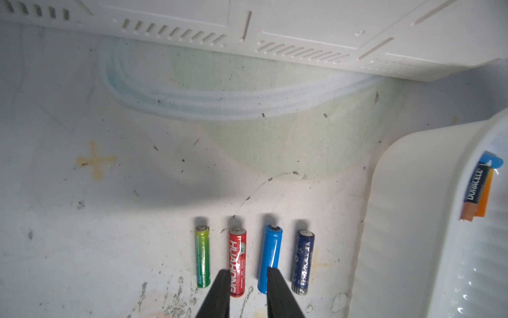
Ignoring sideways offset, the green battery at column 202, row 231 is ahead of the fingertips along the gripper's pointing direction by 3 cm.
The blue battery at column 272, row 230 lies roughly 4 cm from the fingertips.
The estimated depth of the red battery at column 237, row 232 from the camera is 13 cm.
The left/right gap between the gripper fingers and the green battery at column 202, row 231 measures 3 cm left.
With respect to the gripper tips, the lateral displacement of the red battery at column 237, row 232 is 1 cm left.
